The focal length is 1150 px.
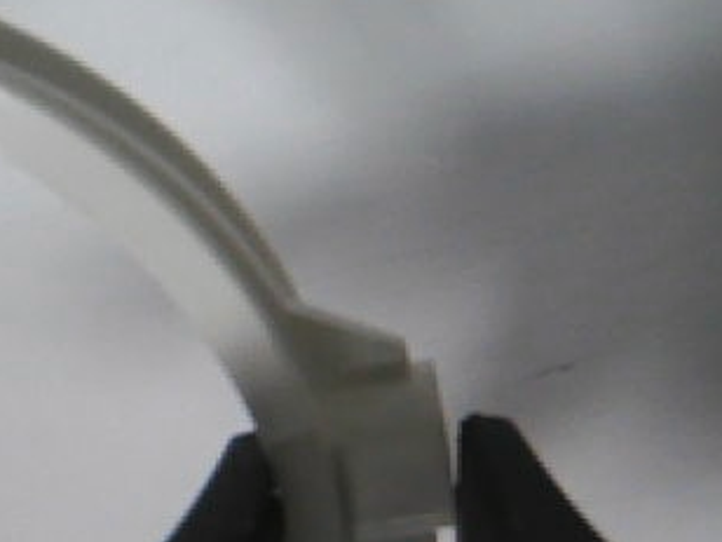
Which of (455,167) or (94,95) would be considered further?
(455,167)

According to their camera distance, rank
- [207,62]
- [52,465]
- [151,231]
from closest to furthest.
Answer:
[151,231], [207,62], [52,465]

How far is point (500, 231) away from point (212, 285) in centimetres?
7.7

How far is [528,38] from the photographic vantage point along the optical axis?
0.526 feet

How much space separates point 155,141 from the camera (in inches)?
4.43

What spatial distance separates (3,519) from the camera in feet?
0.664

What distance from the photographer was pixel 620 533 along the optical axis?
187 mm

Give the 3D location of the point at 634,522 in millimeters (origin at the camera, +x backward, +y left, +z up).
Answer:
(-186, -43, -40)

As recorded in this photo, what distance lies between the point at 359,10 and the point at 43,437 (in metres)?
0.090

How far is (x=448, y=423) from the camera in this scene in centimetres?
18.4

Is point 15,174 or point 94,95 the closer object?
point 94,95

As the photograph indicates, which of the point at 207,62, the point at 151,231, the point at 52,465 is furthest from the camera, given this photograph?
the point at 52,465

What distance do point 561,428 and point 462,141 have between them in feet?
0.159

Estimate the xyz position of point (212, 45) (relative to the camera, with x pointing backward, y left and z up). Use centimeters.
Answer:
(-16.7, 2.2, 3.3)

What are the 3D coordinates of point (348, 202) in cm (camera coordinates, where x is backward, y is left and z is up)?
(-17.3, 0.2, 1.0)

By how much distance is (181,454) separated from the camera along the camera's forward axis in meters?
0.193

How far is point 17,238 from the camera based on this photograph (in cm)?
18.3

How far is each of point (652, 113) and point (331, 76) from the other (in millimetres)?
46

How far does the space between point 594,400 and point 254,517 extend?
95 mm

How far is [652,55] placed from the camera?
0.522ft

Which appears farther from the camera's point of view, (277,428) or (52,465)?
(52,465)

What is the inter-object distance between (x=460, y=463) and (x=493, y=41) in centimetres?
7.4

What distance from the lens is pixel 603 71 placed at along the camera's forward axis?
161 millimetres
